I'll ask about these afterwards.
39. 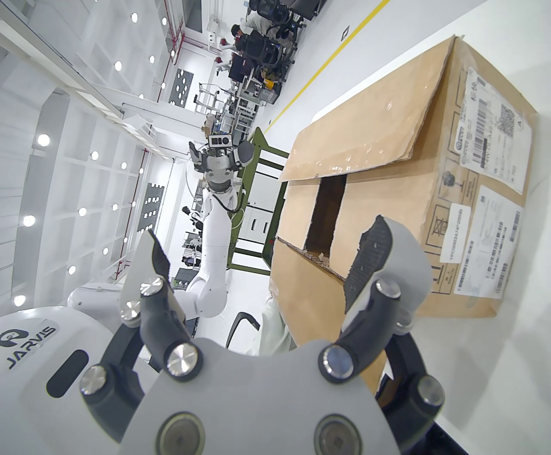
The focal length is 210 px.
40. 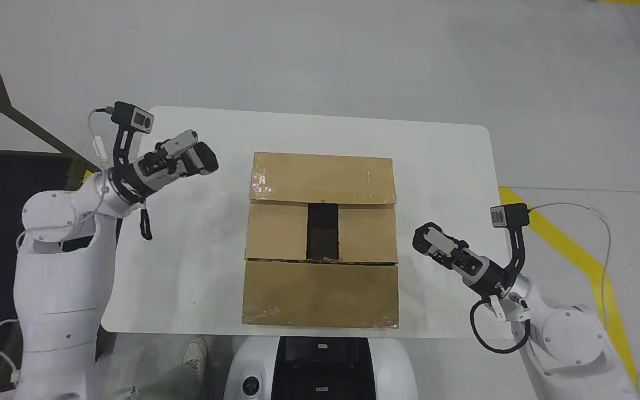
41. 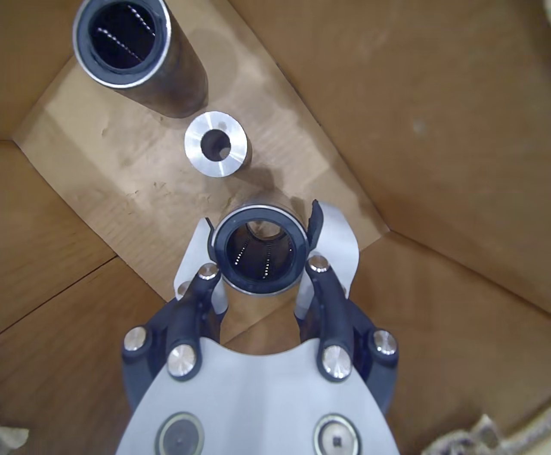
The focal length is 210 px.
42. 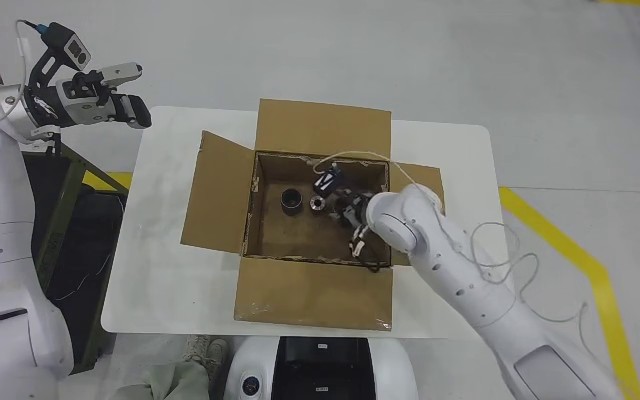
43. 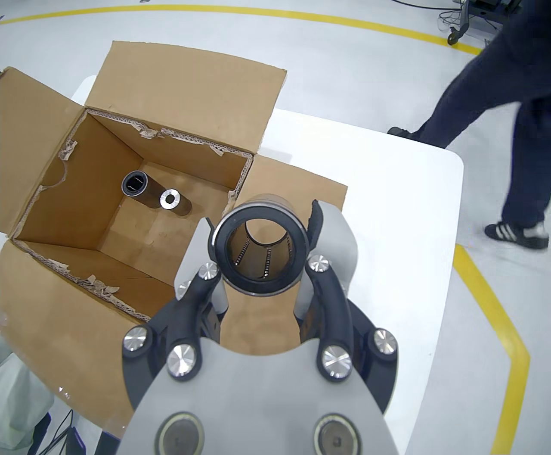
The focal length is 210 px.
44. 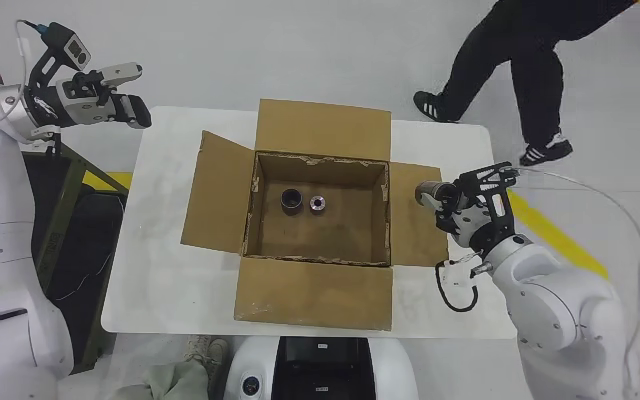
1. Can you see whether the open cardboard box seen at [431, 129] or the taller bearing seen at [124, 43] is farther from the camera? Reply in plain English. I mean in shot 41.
I think the taller bearing.
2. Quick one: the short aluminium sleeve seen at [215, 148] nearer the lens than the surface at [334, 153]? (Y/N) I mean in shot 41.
Y.
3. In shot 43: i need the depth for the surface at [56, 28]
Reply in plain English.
It's about 1.84 metres away.
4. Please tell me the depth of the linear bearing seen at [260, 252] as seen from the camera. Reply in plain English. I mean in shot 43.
The linear bearing seen at [260, 252] sits about 0.13 metres away.
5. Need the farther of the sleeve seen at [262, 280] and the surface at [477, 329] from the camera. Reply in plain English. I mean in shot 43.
Probably the surface at [477, 329].
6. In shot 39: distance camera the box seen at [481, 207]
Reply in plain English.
I'd estimate 0.17 metres.
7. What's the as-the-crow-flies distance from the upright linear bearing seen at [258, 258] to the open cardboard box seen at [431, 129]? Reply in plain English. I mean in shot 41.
Estimated: 0.10 metres.
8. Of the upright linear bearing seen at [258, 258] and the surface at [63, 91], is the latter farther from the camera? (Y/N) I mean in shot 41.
Y.
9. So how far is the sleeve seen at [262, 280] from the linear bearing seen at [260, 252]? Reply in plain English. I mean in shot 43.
It's about 0.03 metres.
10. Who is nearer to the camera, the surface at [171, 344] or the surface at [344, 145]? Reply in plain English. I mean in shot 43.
It's the surface at [171, 344].
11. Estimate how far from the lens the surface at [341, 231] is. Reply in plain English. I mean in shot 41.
0.09 metres from the camera.
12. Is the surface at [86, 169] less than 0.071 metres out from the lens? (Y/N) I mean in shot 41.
N.
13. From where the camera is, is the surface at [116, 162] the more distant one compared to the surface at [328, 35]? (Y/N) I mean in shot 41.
Y.
